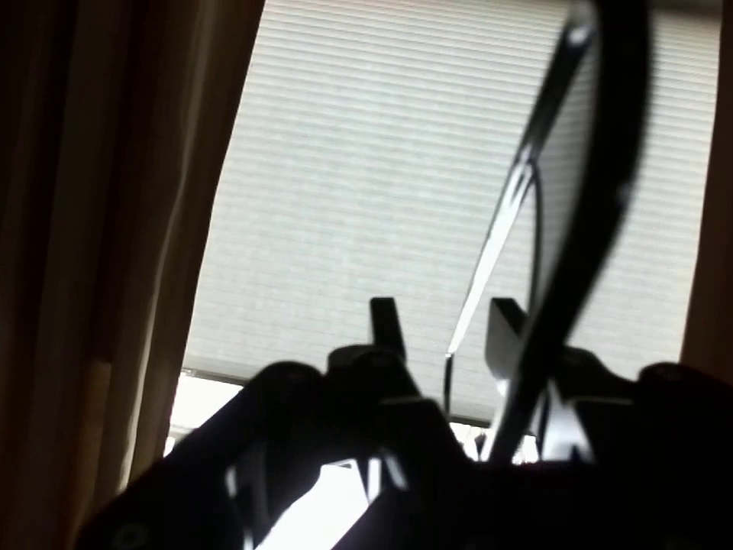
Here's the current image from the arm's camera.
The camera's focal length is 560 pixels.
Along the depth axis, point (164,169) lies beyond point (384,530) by 0.75 m.
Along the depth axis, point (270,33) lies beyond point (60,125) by 0.16 m.
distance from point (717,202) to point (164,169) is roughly 0.84 m
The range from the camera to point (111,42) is 0.82 m.
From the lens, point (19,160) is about 0.82 m away.
